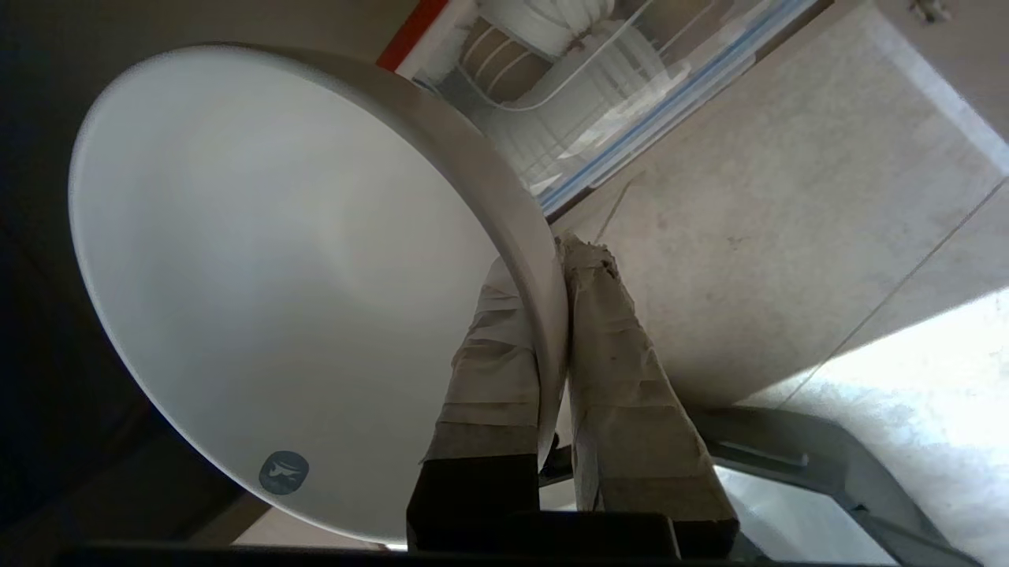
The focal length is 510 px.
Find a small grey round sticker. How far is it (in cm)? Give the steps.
Location: (285, 467)
Opposite edges: (264, 463), (303, 482)
Apparent size = sqrt((303 - 264)^2 + (482 - 463)^2) = 43 px
Physical size: about 1.1 cm
Distance from the camera = focal length * physical size / apparent size = 510 * 1.1 / 43 = 13.0 cm
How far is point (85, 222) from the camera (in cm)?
10.3
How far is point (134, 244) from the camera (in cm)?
11.3
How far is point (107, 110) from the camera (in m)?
0.09
